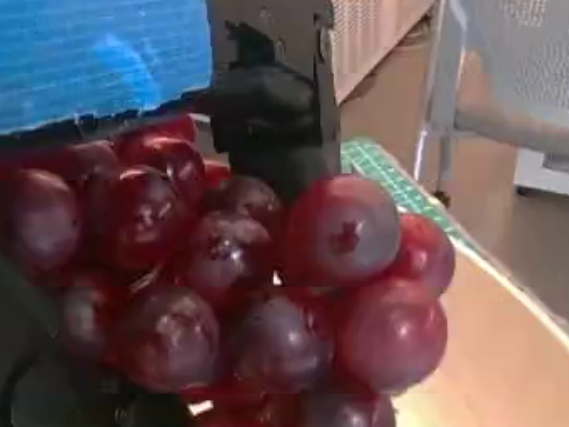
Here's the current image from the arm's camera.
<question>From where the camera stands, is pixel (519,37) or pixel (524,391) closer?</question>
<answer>Pixel (524,391).</answer>
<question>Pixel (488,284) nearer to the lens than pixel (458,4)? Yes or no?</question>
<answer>Yes.</answer>
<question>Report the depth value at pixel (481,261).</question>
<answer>About 242 mm.</answer>
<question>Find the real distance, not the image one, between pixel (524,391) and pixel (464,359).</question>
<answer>About 27 mm.</answer>
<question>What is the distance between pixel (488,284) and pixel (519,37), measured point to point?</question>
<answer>About 879 mm.</answer>
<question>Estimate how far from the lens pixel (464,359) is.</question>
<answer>About 243 mm.</answer>
